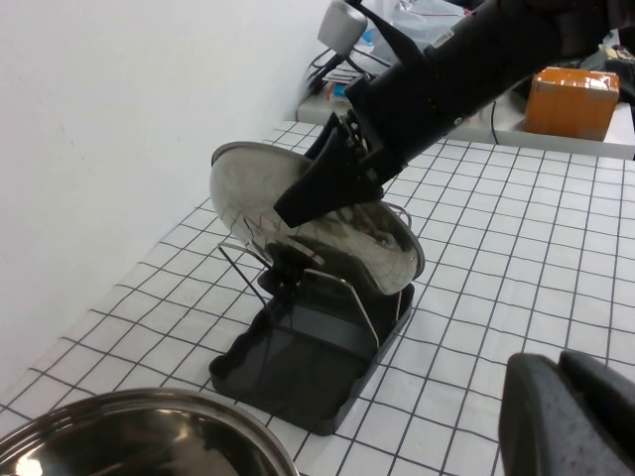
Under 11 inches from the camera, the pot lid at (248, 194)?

No

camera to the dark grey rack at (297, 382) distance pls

23.5 inches

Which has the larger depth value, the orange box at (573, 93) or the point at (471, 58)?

The orange box at (573, 93)

